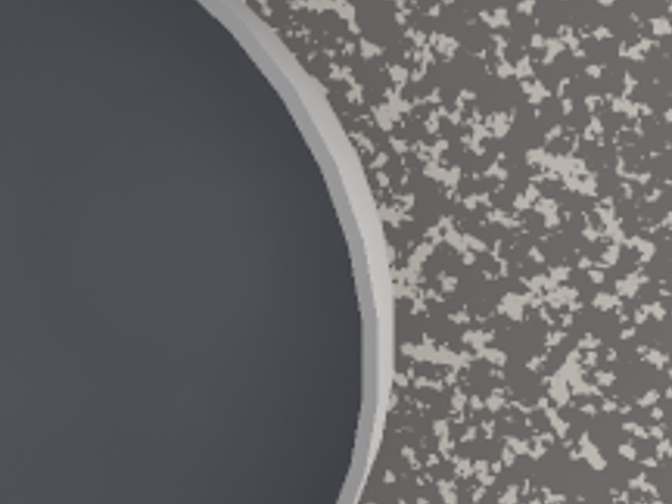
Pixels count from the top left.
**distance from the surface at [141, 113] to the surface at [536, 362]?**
Around 11.4 centimeters.

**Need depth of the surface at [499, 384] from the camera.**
Around 27.1 centimeters.

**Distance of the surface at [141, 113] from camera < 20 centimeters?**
No.

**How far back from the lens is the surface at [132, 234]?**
Around 29.2 centimeters.

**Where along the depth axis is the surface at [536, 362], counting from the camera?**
Around 26.6 centimeters.

